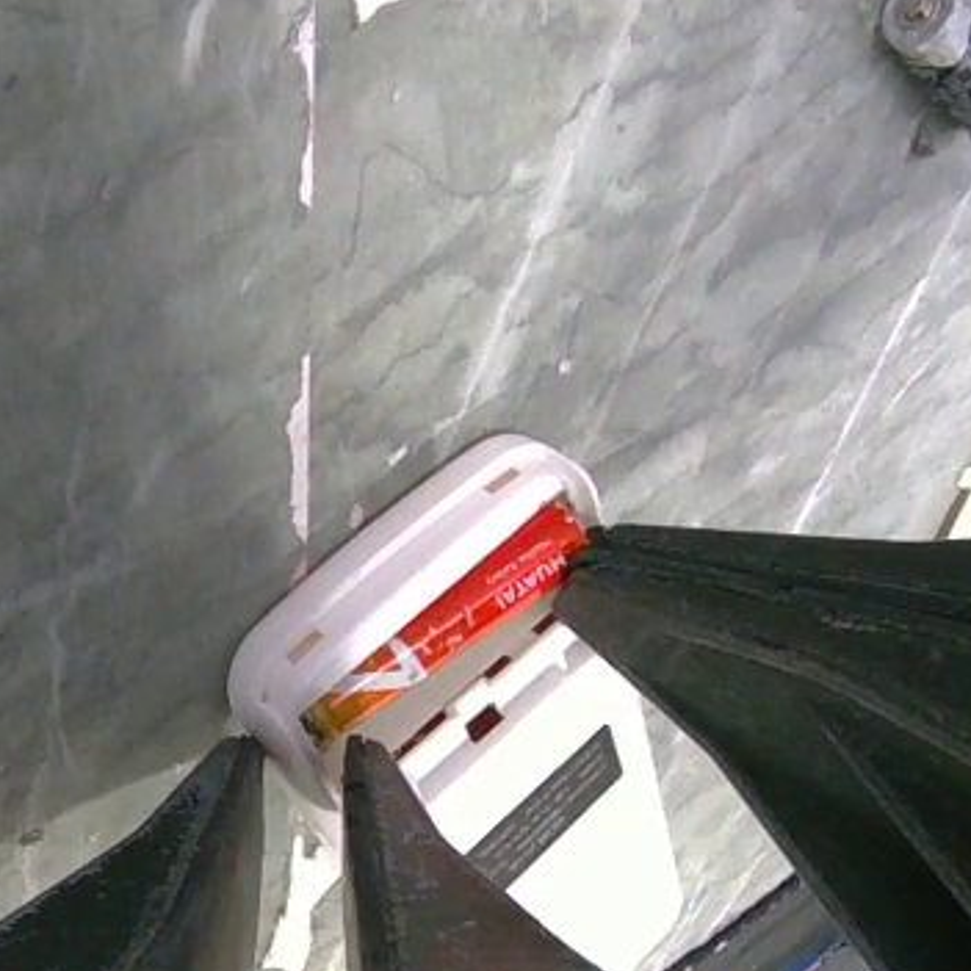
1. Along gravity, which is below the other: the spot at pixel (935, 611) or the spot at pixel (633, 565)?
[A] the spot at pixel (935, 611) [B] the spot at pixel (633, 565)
[B]
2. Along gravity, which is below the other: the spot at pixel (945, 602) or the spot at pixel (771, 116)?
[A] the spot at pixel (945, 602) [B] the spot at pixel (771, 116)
[B]
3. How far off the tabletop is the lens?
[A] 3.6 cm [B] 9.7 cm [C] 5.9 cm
[B]
